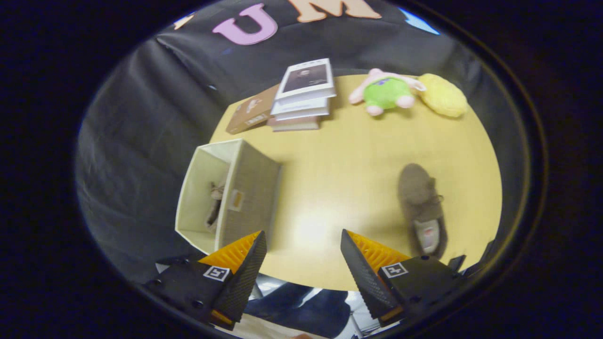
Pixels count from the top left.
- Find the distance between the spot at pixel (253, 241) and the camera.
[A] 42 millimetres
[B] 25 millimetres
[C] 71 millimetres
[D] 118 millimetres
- [D]
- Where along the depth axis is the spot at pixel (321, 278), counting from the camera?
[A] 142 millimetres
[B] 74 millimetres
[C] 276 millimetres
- [C]
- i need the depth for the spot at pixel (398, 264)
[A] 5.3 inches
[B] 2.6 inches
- [B]
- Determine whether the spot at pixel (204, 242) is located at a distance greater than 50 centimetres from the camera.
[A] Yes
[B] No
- [B]
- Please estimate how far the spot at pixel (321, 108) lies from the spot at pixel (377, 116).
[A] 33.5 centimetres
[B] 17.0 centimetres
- [B]
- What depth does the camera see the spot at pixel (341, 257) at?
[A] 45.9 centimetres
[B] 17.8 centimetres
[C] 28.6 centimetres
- [C]
